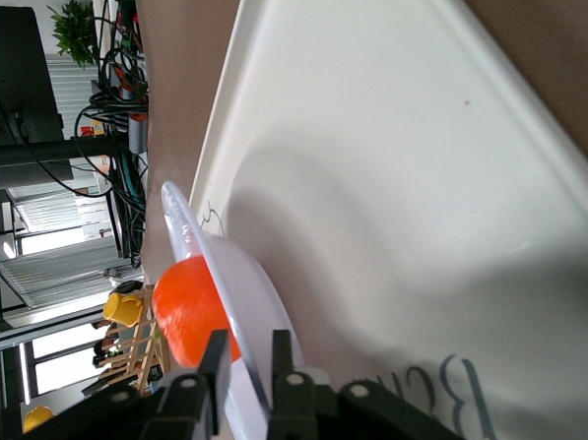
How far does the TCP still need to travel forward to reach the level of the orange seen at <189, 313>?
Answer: About 5 cm, forward only.
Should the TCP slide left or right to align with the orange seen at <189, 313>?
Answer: I'm going with left.
